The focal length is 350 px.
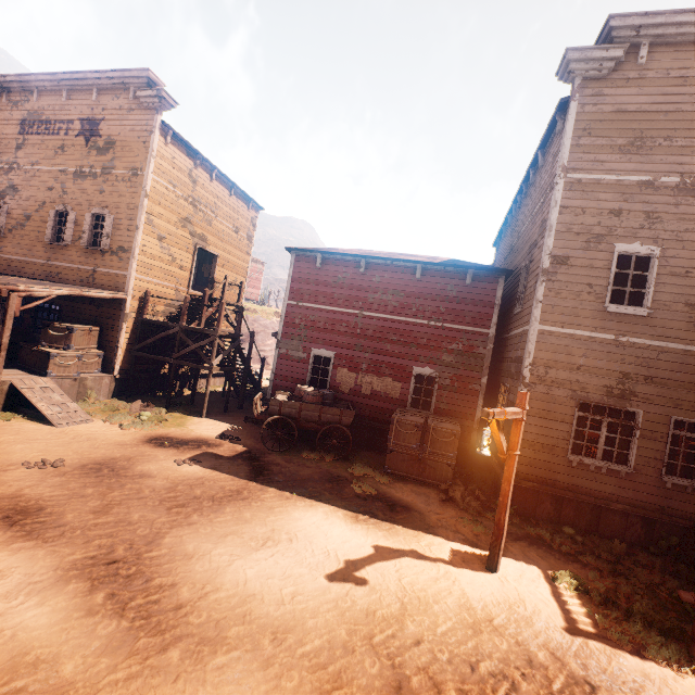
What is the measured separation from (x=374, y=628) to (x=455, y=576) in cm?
216

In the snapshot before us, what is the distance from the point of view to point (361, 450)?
12.7 m

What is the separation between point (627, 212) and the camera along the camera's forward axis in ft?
28.5

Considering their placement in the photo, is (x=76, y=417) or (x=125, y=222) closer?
(x=76, y=417)

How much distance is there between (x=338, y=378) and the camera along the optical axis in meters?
13.4

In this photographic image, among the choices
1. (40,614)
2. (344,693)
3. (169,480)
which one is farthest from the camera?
(169,480)

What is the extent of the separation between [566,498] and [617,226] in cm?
701

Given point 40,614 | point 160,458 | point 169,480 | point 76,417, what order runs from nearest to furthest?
1. point 40,614
2. point 169,480
3. point 160,458
4. point 76,417

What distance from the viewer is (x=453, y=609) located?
5.29 metres

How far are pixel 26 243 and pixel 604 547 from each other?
2297cm

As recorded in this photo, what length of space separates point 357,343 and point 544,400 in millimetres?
6537

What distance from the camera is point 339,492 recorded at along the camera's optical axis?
8.80 metres

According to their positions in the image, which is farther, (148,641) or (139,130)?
(139,130)

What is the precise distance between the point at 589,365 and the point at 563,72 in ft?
25.7

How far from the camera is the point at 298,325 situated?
1393 cm

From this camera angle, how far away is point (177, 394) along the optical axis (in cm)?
1585

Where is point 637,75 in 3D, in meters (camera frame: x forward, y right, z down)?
(8.75, 7.31, -6.85)

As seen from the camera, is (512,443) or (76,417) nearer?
(512,443)

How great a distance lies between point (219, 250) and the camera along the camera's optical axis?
60.6ft

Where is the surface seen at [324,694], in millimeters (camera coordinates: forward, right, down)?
(3688, -248, 3682)

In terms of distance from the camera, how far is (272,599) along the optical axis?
4.87 metres

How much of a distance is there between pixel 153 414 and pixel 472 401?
37.3ft

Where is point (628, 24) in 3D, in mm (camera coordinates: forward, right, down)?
(8578, 6930, -7975)
